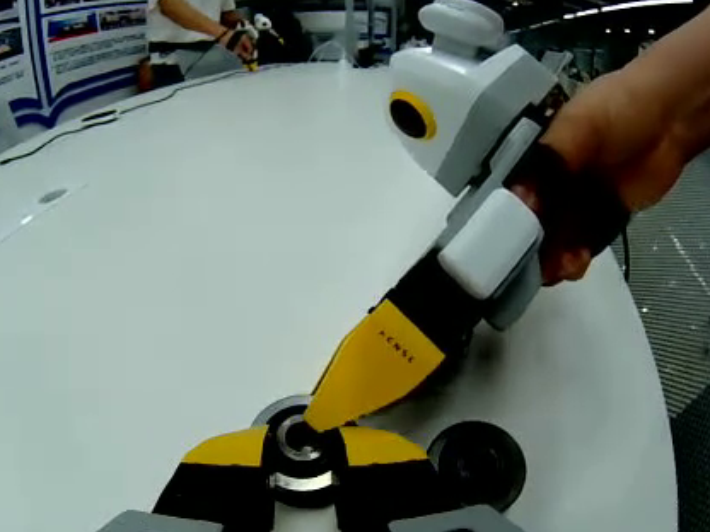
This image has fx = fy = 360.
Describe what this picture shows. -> Two yellow-tipped grippers, one of them held by a person's hand, meet at a round metal and black part on a white table, with another round black part nearby and display panels in the background.
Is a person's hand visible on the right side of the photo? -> Yes, it is.
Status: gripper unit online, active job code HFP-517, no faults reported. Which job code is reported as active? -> HFP-517
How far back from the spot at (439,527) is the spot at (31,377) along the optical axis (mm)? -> The spot at (31,377) sits 77 mm further back.
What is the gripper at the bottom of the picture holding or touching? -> It has a round metal and black ring-shaped part between its yellow-tipped fingers.
